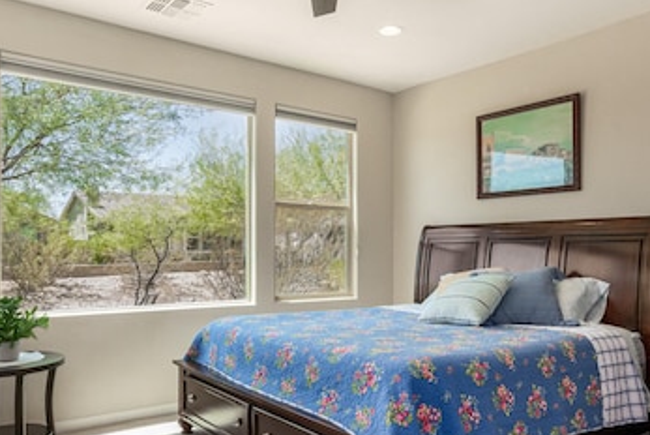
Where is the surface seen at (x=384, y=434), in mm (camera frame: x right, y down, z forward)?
(227, 822, 2116)

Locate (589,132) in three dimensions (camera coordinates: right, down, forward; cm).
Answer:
(189, -60, 411)

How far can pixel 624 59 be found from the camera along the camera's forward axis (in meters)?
3.92

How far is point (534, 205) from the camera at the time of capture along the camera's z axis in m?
4.44

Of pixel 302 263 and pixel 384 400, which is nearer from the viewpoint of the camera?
pixel 384 400

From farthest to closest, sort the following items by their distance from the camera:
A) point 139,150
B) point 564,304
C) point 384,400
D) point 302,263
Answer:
point 302,263, point 139,150, point 564,304, point 384,400

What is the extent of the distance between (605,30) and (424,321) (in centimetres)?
241

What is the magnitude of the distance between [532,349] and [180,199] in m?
2.84

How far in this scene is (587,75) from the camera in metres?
4.13

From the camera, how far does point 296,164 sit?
507 cm

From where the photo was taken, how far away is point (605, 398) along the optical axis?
297cm

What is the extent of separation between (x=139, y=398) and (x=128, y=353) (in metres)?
0.34

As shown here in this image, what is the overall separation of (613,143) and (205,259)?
3121 millimetres

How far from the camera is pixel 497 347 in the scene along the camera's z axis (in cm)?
263

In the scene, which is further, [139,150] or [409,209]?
[409,209]

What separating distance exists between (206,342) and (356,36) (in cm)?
242

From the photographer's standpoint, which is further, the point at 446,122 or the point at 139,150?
the point at 446,122

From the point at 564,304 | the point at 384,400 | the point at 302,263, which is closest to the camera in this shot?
the point at 384,400

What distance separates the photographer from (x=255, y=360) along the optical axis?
3.01 meters

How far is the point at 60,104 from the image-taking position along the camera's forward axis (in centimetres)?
395

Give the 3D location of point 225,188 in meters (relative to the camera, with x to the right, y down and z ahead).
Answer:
(-0.81, -0.23, 4.66)

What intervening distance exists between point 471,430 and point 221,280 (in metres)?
2.73

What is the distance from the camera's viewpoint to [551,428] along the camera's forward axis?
265cm
